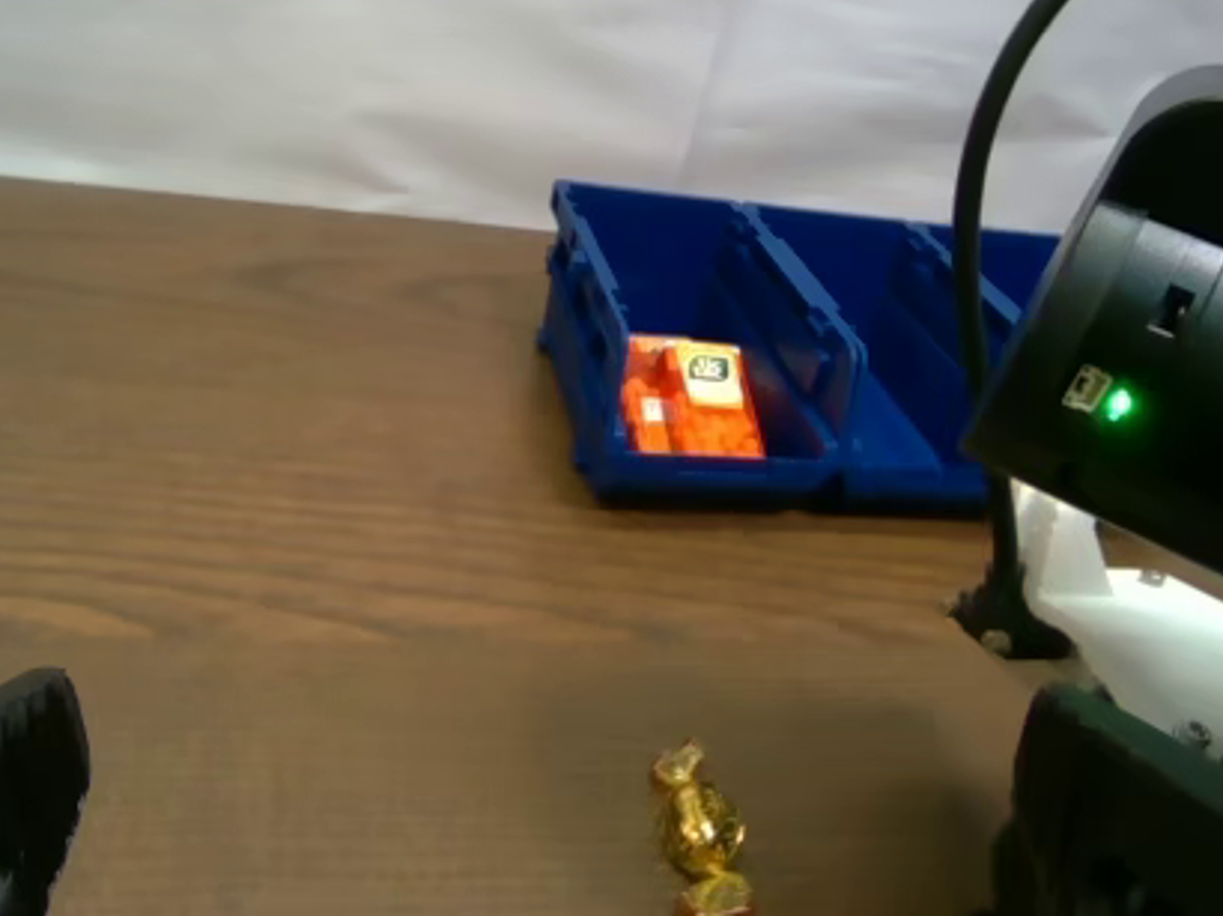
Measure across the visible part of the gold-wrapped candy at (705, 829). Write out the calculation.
True size ≈ 2.5 cm
Edges: (660, 837), (745, 823)
Apparent size = √((745 − 660)² + (837 − 823)²) = 86 px
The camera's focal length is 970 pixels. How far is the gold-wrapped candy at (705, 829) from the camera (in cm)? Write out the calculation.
Distance from the camera = focal length × true size / apparent size = 970 × 2.5 / 86 = 28.2 cm
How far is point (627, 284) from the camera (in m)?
0.502
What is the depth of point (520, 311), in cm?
52.2
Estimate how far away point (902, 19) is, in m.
0.576
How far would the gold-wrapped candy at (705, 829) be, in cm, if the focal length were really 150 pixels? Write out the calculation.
Distance from the camera = focal length × true size / apparent size = 150 × 2.5 / 86 = 4.4 cm
